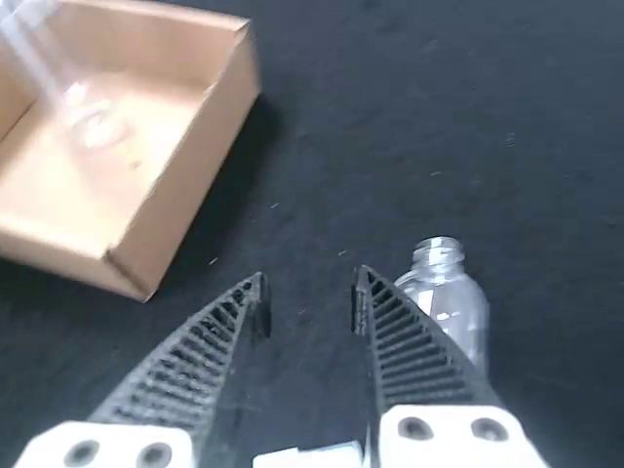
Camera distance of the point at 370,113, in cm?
It's about 28.5 centimetres away.
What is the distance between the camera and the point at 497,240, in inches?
The camera is 9.0 inches from the point at 497,240.
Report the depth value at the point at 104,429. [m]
Close to 0.077 metres.
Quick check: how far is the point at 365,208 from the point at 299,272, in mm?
I'd say 53 millimetres.
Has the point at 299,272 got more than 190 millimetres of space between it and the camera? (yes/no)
yes
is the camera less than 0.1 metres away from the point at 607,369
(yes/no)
no
